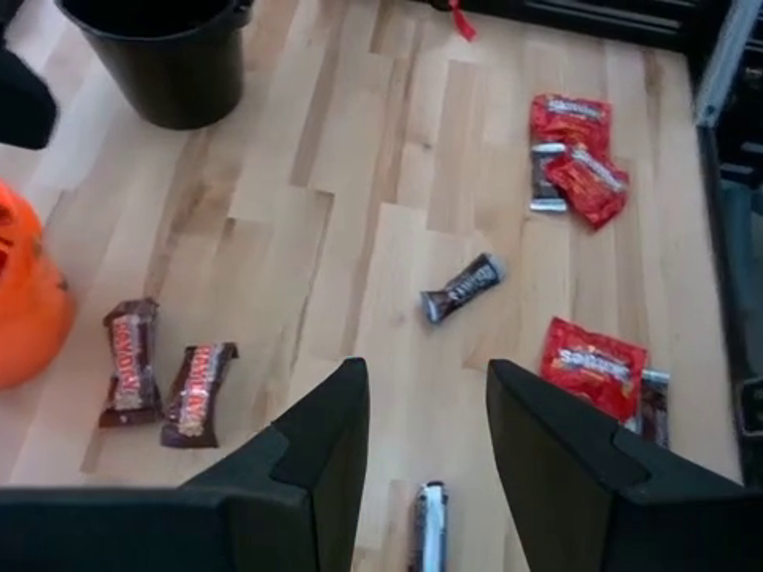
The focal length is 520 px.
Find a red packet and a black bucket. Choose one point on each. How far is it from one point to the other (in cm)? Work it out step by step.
Red packet: pixel (592, 364), depth ≈ 41.3 cm
Black bucket: pixel (164, 42), depth ≈ 37.9 cm
Offset across the image ≈ 41.1 cm
Depth offset = 41.3 - 37.9 = 3.4 cm
Straight-line distance = √(offset across the image² + depth offset²) = √(41.1² + 3.4²) = 41.2 cm
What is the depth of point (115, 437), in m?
0.370
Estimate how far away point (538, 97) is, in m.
0.539
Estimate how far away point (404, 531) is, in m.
0.364
